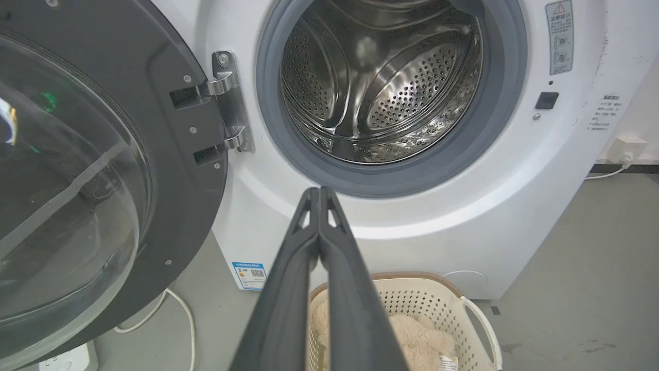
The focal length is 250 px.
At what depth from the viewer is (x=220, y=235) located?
49.2 cm

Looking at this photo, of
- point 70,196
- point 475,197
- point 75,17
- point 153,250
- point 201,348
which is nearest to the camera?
point 75,17

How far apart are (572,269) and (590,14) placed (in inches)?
26.71

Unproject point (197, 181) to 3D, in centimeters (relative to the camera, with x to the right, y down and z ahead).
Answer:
(-16.4, 0.2, 32.4)

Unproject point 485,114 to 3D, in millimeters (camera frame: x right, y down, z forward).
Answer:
(222, -90, 340)

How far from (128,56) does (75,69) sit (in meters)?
0.044

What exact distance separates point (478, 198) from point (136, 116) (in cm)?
47.8

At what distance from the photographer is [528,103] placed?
0.313 m

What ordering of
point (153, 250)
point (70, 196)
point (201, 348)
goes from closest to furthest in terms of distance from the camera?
point (70, 196), point (153, 250), point (201, 348)

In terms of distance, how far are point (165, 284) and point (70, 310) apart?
0.393ft

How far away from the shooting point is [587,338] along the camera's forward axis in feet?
1.634

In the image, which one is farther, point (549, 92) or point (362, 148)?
point (362, 148)

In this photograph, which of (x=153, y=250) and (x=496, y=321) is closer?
(x=153, y=250)

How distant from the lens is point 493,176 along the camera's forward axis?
0.381 meters

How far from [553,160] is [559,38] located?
0.157 m

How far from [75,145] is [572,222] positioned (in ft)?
3.788

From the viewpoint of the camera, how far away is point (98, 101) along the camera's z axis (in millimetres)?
230

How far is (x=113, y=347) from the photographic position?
0.544 meters

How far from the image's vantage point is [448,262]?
0.480m

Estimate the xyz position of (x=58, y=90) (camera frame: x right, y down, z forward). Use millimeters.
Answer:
(-235, -79, 211)

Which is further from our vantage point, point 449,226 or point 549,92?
point 449,226

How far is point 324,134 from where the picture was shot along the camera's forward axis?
1.508 ft

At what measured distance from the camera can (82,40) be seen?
203mm
